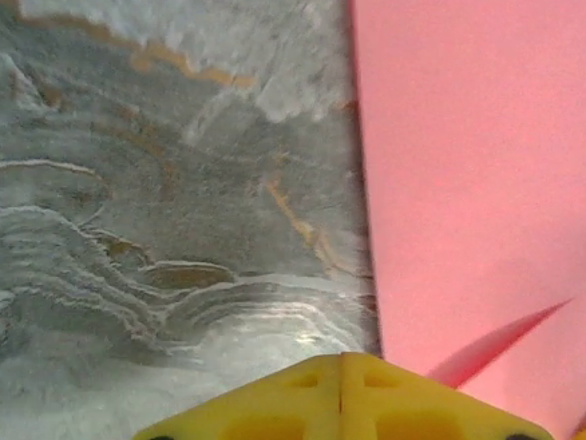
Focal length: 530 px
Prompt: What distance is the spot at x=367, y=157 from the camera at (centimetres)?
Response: Roughly 10.5 centimetres.

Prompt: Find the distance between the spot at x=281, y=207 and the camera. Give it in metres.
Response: Roughly 0.101 metres.

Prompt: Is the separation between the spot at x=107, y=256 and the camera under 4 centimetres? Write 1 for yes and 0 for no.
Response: 0

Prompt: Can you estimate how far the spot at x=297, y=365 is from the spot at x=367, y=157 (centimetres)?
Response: Roughly 4.3 centimetres.

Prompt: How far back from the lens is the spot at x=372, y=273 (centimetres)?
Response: Roughly 11.6 centimetres.

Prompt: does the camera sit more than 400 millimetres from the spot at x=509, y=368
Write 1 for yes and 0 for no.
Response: 0

